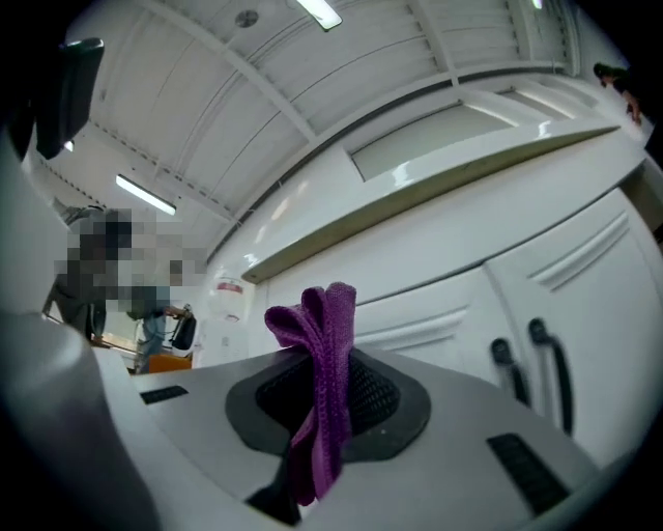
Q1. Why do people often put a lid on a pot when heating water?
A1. A lid traps heat and steam, so the water boils sooner.

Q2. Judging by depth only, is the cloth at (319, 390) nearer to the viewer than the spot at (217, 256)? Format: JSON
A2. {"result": true}

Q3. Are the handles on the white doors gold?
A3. No, they're black.

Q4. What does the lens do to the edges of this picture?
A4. Curves them, with dark corners.

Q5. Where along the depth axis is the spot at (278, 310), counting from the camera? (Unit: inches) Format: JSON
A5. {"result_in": 3.6}

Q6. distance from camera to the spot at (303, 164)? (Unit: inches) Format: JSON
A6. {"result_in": 71.0}

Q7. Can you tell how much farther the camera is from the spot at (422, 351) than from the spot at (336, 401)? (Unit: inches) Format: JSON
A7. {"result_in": 1.5}

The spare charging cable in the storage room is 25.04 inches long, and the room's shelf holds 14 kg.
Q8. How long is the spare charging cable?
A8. The spare charging cable is 25.04 inches long.

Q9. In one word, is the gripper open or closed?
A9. Closed

